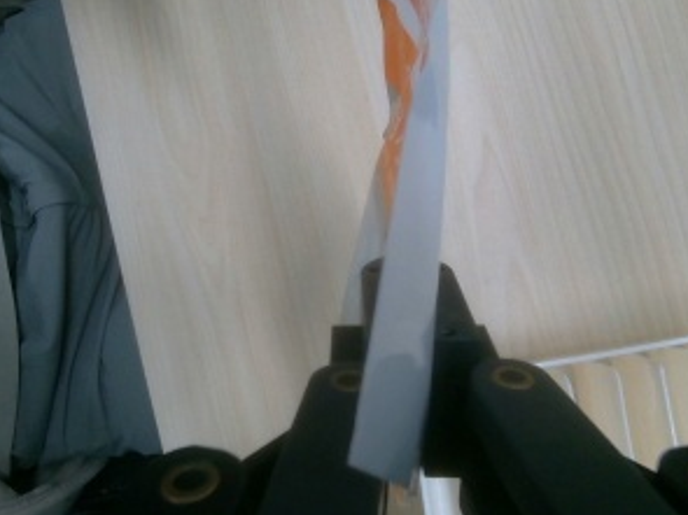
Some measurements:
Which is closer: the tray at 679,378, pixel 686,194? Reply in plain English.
Between the tray at 679,378 and pixel 686,194, the one that comes first in depth is the tray at 679,378.
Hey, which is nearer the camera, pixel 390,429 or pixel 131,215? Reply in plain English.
Between pixel 390,429 and pixel 131,215, the one more in the foreground is pixel 390,429.
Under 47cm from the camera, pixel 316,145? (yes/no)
yes
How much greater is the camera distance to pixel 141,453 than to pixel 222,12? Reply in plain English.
The extra depth of pixel 141,453 over pixel 222,12 is 7.7cm.
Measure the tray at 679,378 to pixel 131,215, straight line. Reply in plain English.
The direct distance between the tray at 679,378 and pixel 131,215 works out to 35.1cm.
